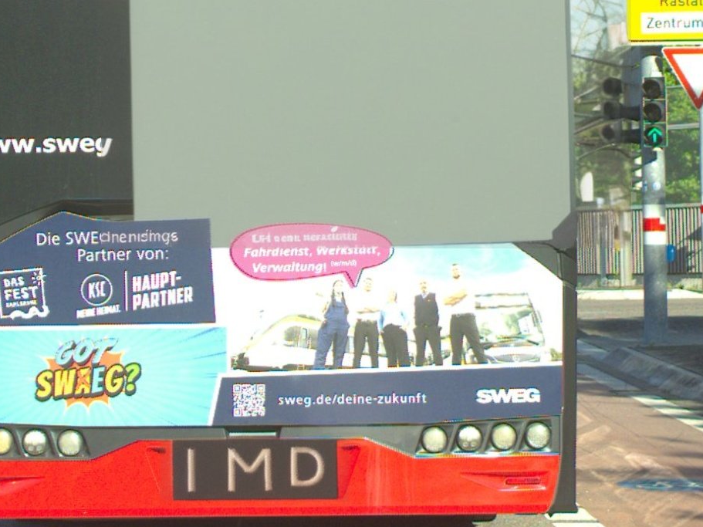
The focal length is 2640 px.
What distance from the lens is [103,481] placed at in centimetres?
1009

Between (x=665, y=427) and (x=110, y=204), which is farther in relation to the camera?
(x=665, y=427)

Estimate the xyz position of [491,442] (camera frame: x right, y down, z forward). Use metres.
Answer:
(0.54, 0.68, 10.18)

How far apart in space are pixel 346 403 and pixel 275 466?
402 millimetres

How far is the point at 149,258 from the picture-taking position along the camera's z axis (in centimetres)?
1007

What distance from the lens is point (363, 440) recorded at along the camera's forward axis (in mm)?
10060

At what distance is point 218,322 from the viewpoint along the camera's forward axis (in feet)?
32.9

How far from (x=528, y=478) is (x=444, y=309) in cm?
72

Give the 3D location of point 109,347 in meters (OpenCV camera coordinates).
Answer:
(-0.92, 0.32, 10.05)

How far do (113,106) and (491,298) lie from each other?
1618mm

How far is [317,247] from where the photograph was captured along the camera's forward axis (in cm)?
1045

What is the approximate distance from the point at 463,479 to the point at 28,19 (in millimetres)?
2407

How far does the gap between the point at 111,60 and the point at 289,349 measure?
1.28 m

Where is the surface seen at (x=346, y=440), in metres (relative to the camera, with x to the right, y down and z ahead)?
(-0.02, 0.67, 10.10)

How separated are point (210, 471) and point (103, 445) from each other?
425mm

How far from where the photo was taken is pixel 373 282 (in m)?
10.1

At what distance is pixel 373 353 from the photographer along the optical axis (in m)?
10.1

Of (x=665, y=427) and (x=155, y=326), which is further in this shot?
(x=665, y=427)

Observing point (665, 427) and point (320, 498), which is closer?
point (320, 498)

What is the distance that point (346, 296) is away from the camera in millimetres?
10074

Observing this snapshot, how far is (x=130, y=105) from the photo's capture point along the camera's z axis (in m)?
10.0
